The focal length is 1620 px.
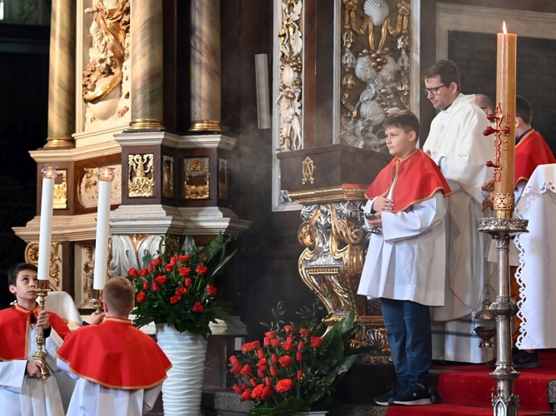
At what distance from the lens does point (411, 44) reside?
11343 millimetres

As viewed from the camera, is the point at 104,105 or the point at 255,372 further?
the point at 104,105

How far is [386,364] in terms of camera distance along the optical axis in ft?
30.4

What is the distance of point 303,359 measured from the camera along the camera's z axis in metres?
8.95

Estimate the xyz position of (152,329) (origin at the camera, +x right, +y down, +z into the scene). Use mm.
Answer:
(-864, 838, 11088)

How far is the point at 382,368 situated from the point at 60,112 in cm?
488

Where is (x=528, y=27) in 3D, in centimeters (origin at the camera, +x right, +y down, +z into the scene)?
(190, -138, 1229)

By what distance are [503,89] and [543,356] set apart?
14.8 feet

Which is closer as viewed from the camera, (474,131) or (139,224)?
(474,131)

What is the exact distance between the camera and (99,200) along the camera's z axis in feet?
24.2

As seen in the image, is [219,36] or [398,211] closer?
[398,211]

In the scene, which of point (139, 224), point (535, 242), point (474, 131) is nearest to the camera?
point (535, 242)

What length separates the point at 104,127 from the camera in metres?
12.6

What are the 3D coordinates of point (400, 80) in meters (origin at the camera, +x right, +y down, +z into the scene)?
(0.85, -0.89, 11.28)

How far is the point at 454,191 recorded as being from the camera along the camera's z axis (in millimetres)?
9367

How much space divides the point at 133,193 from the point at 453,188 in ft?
10.1

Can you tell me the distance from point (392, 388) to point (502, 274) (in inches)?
138

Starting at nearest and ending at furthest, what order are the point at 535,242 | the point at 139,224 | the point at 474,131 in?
1. the point at 535,242
2. the point at 474,131
3. the point at 139,224

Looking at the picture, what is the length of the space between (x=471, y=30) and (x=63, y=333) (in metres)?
4.08

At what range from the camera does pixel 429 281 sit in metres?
8.56

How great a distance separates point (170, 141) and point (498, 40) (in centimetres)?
636

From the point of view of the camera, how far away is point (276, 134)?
1195 centimetres

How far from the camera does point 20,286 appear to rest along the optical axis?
945 cm
